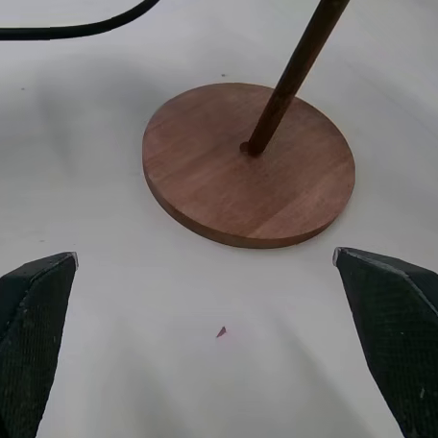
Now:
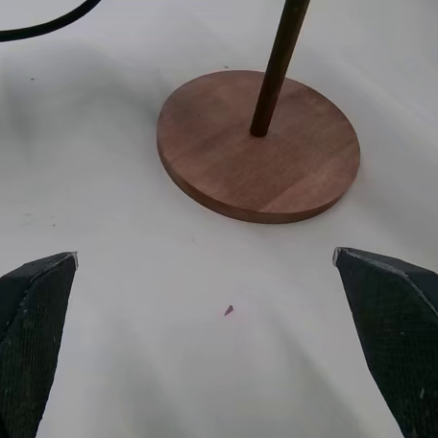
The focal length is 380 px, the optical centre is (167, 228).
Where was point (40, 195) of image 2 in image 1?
[20, 221]
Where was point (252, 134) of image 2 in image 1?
[244, 152]
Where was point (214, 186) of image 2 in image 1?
[201, 210]
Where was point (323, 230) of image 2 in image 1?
[315, 254]
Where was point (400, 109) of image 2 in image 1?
[397, 120]
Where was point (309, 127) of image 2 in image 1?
[302, 143]
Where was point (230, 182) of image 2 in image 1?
[217, 206]
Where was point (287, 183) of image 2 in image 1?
[278, 206]
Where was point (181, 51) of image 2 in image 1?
[169, 63]
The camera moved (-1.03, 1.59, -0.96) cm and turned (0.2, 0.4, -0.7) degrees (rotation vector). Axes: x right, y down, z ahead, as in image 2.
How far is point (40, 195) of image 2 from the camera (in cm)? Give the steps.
In image 1: (20, 221)
Lens distortion: small
Corrected for the turn = (20, 221) rotated by (-0.2, -0.4, 0.7) degrees = (17, 220)
Shift in y = 220 - 195 = 25 px
Pixels from centre = 220 - 228 = -8 px
Depth = (focal length * move down - pixels from centre * move ahead) / shift = (380 * 1.59 - (-8) * (-0.96)) / 25 = (604.2 - 7.68) / 25 = 596.52 / 25 = 23.9 cm
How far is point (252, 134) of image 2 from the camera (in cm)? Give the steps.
In image 1: (244, 152)
Lens distortion: small
Corrected for the turn = (244, 152) rotated by (-0.2, -0.4, 0.7) degrees = (242, 154)
Shift in y = 154 - 134 = 20 px
Pixels from centre = 154 - 228 = -74 px
Depth = (focal length * move down - pixels from centre * move ahead) / shift = (380 * 1.59 - (-74) * (-0.96)) / 20 = (604.2 - 71.04) / 20 = 533.16 / 20 = 26.7 cm
